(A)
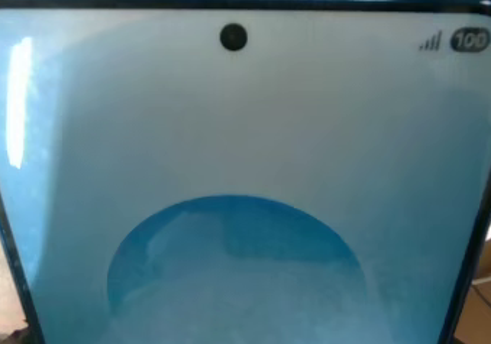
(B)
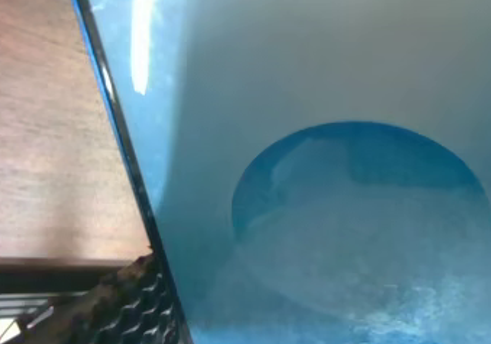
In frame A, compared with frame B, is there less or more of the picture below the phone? Less.
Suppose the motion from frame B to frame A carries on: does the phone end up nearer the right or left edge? Left.
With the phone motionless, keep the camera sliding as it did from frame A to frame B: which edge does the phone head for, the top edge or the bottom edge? The top edge.
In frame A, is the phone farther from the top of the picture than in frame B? Yes.
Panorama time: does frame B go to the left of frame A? Yes.
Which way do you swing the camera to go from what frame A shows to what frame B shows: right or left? Left.
